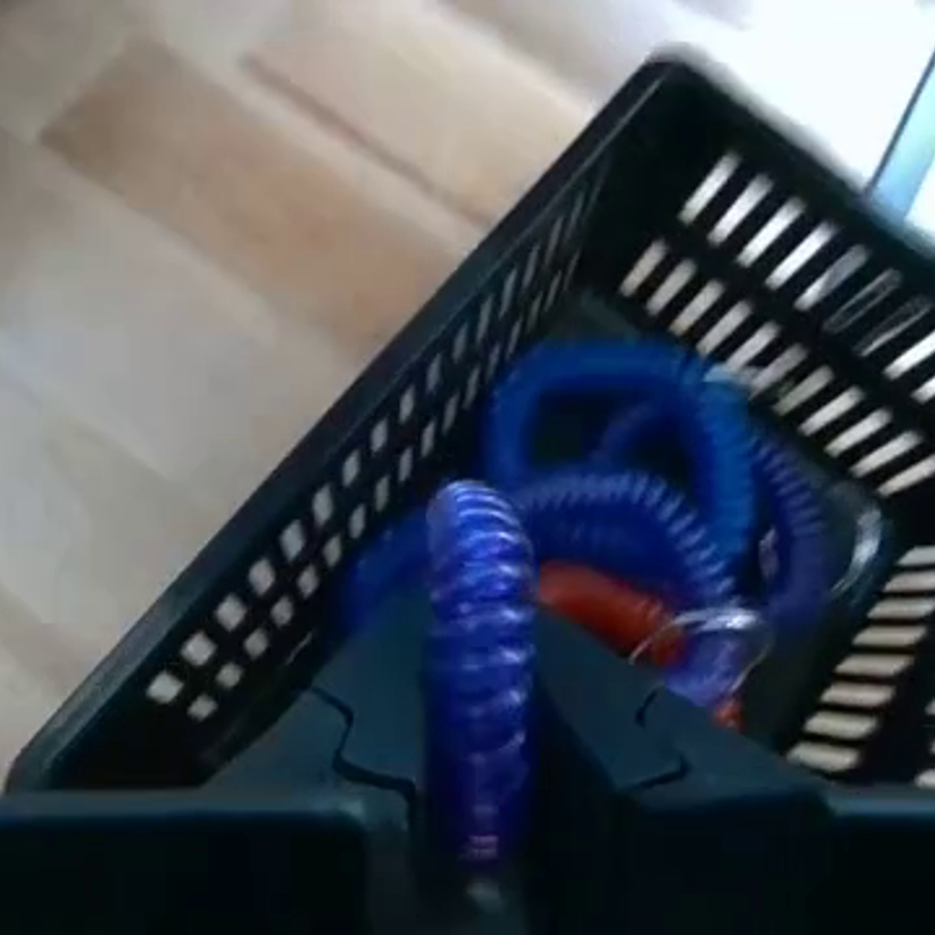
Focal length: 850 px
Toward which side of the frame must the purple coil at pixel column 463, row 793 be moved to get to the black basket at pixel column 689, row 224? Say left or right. Right
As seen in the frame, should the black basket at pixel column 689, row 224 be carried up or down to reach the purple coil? Down
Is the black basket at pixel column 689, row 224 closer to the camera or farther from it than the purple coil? Farther
